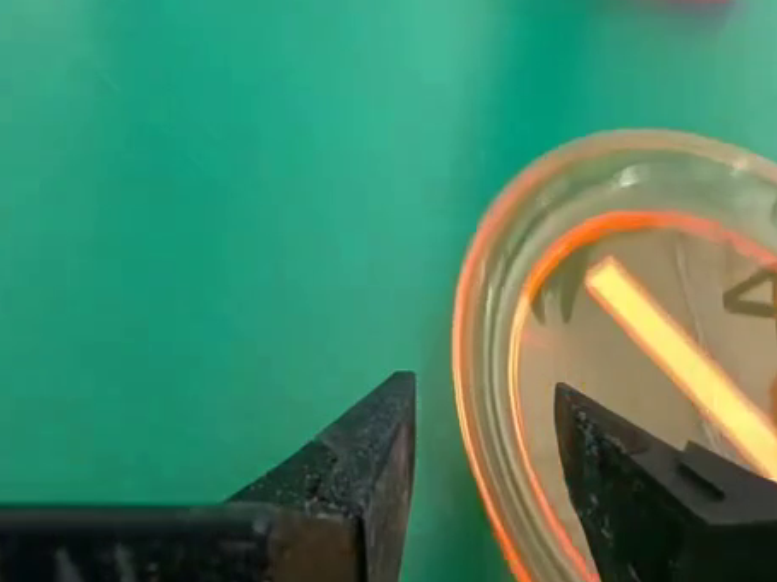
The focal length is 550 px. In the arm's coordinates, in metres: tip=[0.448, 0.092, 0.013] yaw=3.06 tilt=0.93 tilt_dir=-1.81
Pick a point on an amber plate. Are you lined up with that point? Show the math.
Amber plate: pixel (695, 355)
Going straight down, the gripper lands at: (455, 418)
Offset right in the image ≈ 0.070 m
Offset up in the image ≈ 0.025 m
Image right, in the arm's axes = (cos(yaw), sin(yaw)) = (cos(3.06), sin(3.06)) = (-0.997, 0.082)
Image up, in the arm's axes = (-sin(yaw), cos(yaw)) = (-0.082, -0.997)
Move = offset right × image right + offset up × image up = 0.070 × (-0.997, 0.082) + 0.025 × (-0.082, -0.997) = (-0.072, -0.019) m
New position = tip + move = (0.448, 0.092) + (-0.072, -0.019) = (0.376, 0.073) m
Length of the move = √((-0.072)² + (-0.019)²) = 0.074 m
Lined up (within 0.02 m)? 0.074 ≥ 0.02, so no
